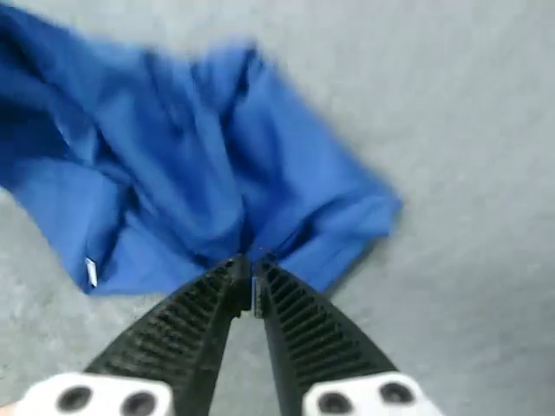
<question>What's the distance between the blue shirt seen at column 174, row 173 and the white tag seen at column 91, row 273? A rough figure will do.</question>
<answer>About 9 centimetres</answer>
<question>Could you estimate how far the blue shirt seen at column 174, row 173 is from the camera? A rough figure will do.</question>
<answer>About 27 centimetres</answer>
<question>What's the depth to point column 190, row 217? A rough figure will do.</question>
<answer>About 26 centimetres</answer>
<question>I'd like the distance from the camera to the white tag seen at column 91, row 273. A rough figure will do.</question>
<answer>About 28 centimetres</answer>
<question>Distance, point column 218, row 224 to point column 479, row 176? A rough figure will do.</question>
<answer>About 17 centimetres</answer>
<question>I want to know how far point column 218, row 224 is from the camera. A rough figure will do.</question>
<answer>About 26 centimetres</answer>
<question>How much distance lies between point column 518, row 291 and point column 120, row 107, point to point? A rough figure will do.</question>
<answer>About 28 centimetres</answer>
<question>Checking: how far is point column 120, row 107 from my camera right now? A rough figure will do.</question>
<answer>About 26 centimetres</answer>
